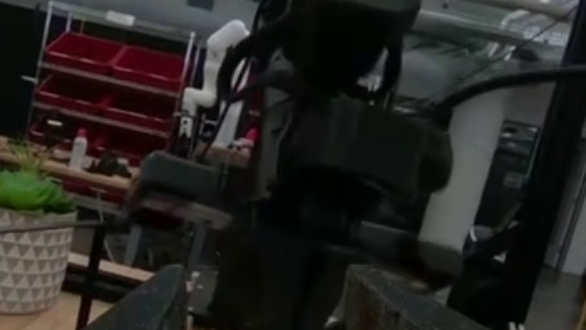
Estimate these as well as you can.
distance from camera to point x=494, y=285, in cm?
around 75.1 cm
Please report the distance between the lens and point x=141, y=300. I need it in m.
around 0.084 m
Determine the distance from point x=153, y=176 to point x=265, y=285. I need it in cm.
around 7.7 cm
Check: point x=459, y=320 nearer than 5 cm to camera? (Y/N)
N
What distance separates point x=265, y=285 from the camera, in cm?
around 25.8 cm
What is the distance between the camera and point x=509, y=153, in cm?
around 471.8 cm
